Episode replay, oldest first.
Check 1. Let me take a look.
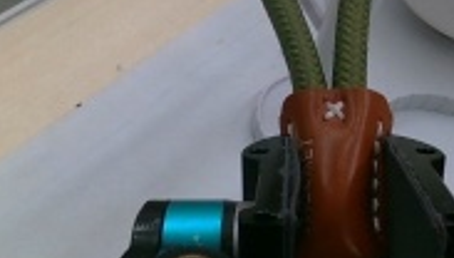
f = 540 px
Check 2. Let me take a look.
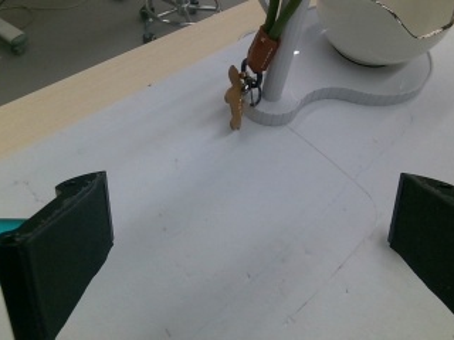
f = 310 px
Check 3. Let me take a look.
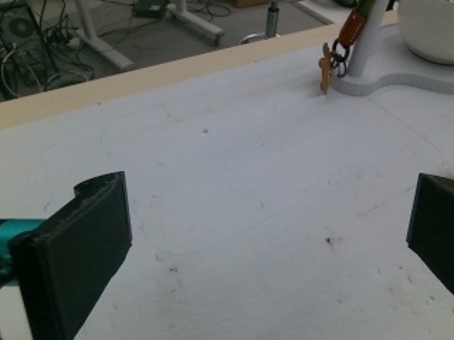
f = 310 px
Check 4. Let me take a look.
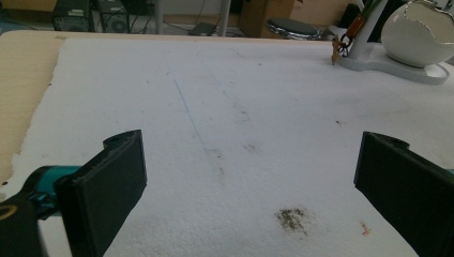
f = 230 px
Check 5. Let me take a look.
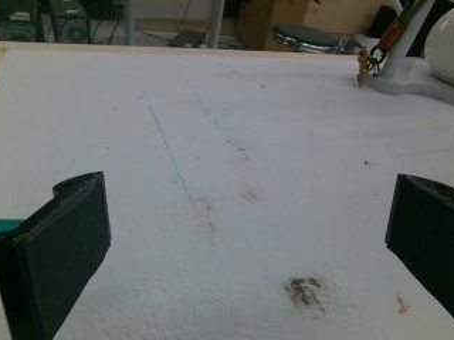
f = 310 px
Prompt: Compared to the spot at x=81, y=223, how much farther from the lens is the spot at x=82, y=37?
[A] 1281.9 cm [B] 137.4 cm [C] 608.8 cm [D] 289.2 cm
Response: [B]

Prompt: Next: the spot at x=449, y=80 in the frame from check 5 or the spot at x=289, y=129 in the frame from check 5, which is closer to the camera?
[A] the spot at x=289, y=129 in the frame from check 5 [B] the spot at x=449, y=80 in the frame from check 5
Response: [A]

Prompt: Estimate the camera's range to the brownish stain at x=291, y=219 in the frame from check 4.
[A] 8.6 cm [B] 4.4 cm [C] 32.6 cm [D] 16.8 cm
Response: [D]

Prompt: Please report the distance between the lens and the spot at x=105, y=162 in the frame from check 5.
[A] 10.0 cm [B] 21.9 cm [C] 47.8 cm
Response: [B]

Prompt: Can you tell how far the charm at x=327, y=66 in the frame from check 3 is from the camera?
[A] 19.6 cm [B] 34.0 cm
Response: [B]

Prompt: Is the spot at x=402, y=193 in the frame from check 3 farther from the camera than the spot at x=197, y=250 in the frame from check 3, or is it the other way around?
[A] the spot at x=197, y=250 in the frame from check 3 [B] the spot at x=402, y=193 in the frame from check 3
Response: [B]

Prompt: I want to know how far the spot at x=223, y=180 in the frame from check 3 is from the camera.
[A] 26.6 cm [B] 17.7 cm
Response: [A]

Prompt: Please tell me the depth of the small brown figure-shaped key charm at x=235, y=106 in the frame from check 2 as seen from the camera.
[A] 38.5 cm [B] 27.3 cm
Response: [B]

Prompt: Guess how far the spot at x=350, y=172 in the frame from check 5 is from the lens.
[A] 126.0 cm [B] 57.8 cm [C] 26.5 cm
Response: [C]

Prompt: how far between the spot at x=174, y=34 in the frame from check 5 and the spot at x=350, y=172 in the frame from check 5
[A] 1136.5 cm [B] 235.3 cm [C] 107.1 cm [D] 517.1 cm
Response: [B]

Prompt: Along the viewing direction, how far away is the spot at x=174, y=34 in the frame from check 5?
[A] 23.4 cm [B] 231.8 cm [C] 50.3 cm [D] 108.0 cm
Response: [B]

